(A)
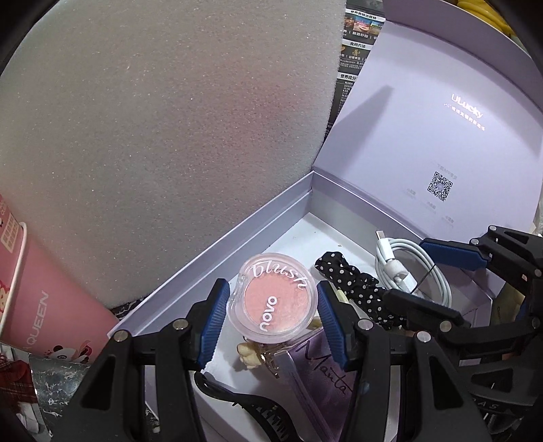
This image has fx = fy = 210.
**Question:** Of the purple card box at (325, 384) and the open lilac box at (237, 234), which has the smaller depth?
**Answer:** the purple card box

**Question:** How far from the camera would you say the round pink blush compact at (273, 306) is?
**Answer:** 4.4 inches

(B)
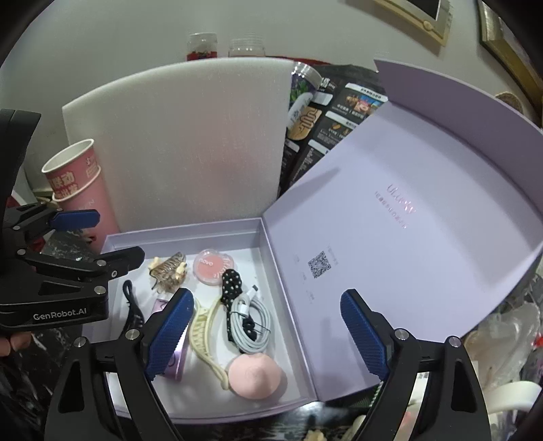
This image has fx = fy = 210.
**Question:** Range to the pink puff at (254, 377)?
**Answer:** 6.4 inches

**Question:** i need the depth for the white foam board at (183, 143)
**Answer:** 7.8 inches

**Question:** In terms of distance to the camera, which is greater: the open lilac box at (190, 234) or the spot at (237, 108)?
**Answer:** the open lilac box at (190, 234)

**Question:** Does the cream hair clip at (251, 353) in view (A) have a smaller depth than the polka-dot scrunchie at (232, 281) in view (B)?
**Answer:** yes

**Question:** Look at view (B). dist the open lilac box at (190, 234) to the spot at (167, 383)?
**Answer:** 7.4 inches

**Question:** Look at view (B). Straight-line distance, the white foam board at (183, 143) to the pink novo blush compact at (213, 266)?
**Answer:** 6.2 inches

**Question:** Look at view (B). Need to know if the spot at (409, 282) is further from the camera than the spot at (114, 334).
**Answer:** no

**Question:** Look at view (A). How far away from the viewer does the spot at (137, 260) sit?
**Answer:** 5.5 inches

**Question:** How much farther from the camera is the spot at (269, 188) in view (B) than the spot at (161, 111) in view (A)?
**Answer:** 6.3 inches

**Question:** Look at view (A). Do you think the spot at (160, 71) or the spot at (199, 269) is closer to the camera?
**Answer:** the spot at (160, 71)

